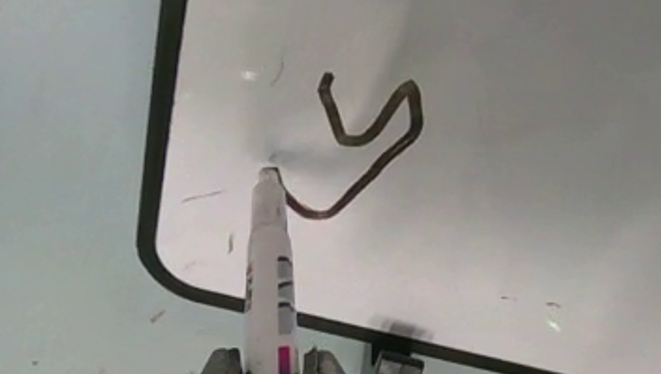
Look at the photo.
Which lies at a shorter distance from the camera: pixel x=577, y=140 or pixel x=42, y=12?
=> pixel x=577, y=140
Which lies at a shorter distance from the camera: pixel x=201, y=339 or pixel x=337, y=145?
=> pixel x=337, y=145
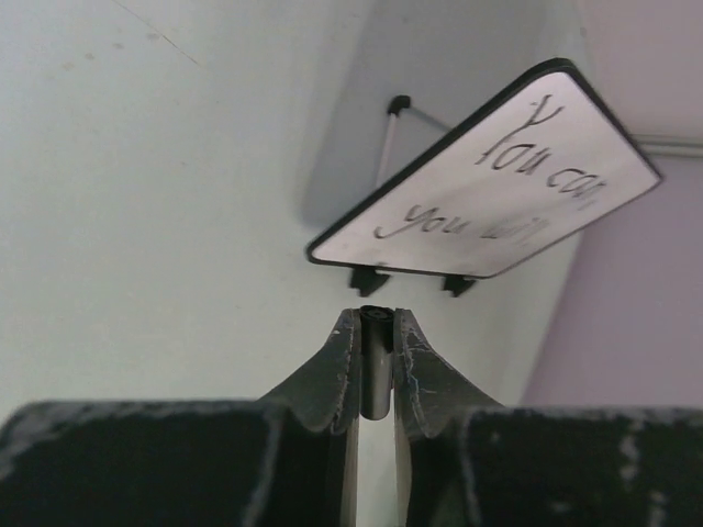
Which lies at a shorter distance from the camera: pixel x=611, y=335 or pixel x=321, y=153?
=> pixel x=321, y=153
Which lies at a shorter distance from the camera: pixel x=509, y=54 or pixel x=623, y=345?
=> pixel x=509, y=54
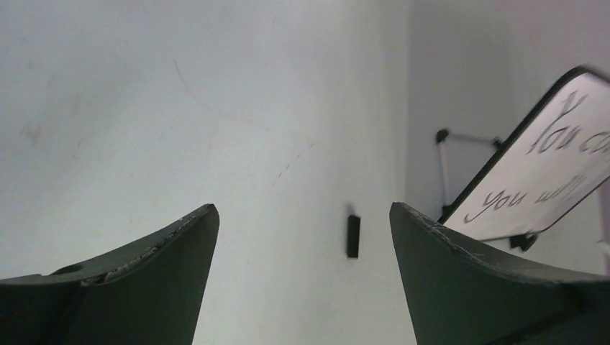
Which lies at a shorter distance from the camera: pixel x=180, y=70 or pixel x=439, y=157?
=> pixel x=180, y=70
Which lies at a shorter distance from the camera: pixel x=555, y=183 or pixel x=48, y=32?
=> pixel x=48, y=32
